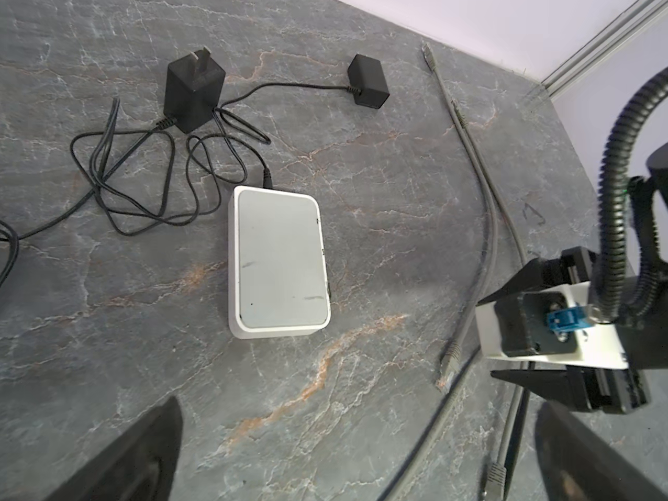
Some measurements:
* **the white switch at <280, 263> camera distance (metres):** 0.265
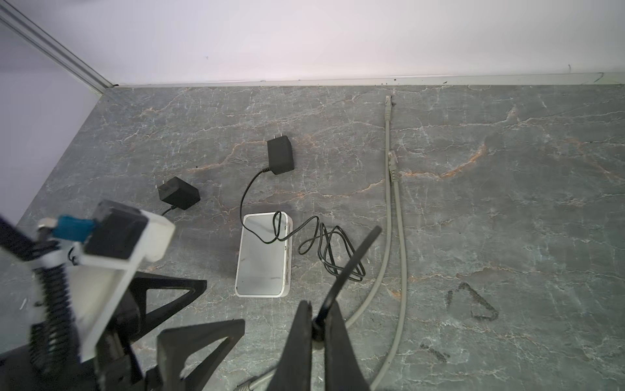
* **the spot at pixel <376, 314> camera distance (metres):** 0.258
